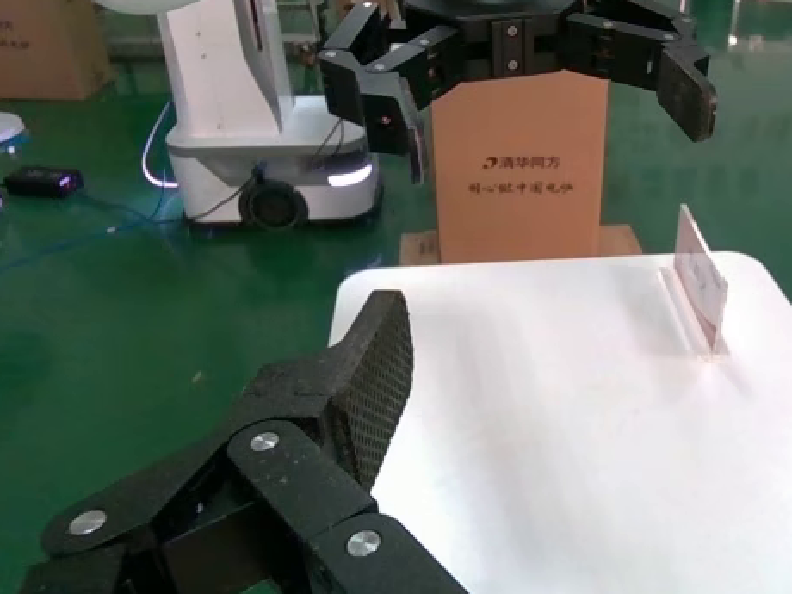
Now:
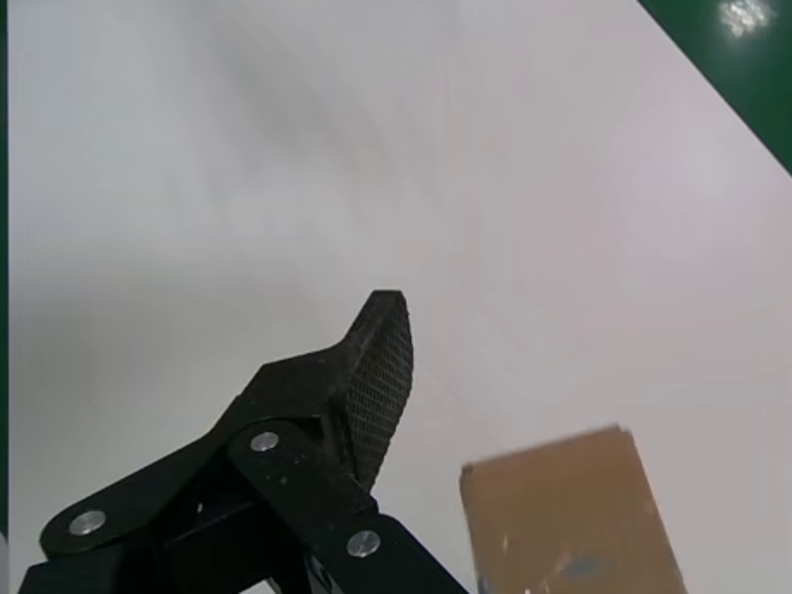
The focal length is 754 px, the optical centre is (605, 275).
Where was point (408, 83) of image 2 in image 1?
[651, 503]
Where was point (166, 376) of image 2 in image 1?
out of view
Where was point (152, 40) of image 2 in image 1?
[428, 418]
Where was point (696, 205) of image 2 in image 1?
out of view
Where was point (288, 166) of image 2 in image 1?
[530, 586]
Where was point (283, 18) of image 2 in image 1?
[542, 410]
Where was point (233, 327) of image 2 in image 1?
out of view
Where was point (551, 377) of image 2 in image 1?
out of view
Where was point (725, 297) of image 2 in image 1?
out of view
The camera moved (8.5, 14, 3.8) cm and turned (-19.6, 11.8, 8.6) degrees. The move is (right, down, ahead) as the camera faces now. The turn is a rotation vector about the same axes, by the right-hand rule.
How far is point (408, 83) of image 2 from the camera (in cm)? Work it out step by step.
Same point in image 1: (651, 503)
Lens distortion: small
Without the rotation = (651, 503) rotated by (19.6, -11.8, -8.6) degrees = (509, 242)
Shift in y = 242 - 83 = 159 px
Pixels from centre = 242 - 275 = -33 px
Depth = (focal length * move down - pixels from centre * move ahead) / shift = (754 * 14 - (-33) * 3.8) / 159 = (10556 - (-125.4)) / 159 = 10681.4 / 159 = 67.2 cm
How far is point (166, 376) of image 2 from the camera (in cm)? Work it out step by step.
Same point in image 1: out of view, so can't triangulate
Depth ~ 47.4 cm
